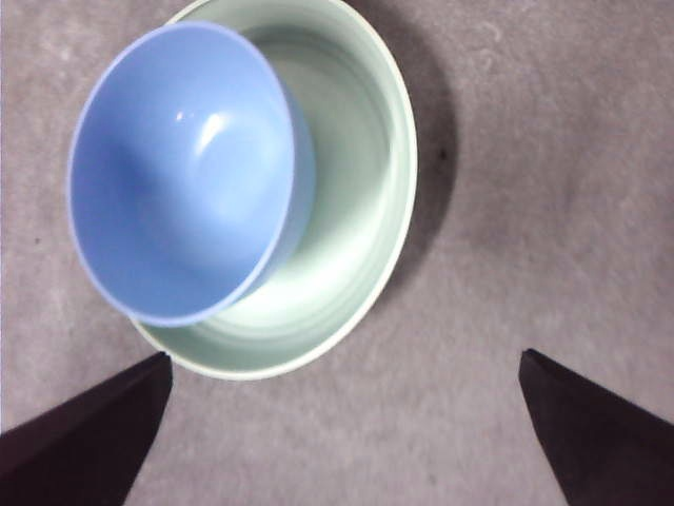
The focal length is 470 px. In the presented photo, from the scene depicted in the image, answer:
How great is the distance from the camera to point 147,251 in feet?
0.850

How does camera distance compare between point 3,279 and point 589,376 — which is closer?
point 589,376

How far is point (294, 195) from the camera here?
193mm

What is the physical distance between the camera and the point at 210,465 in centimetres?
27.5

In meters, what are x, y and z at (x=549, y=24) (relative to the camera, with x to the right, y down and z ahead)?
(0.088, -0.098, 0.206)

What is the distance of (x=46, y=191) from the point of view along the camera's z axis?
1.127 ft

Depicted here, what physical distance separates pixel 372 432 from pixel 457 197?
4.77 inches

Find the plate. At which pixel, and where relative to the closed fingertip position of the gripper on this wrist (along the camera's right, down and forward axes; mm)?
[354, 211], offset (4, -50, 116)

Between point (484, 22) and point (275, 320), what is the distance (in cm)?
17.7

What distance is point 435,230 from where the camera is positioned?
224 millimetres

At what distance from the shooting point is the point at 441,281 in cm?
22.2

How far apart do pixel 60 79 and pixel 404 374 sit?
1.041 feet

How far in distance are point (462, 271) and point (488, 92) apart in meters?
0.082

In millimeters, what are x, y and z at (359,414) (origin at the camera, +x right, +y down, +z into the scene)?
(7, 81, 237)

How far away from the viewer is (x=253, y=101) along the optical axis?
255 mm

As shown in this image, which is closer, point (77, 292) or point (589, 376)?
point (589, 376)

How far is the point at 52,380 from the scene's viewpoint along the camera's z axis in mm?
334

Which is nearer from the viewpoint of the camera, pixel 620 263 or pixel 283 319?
pixel 620 263
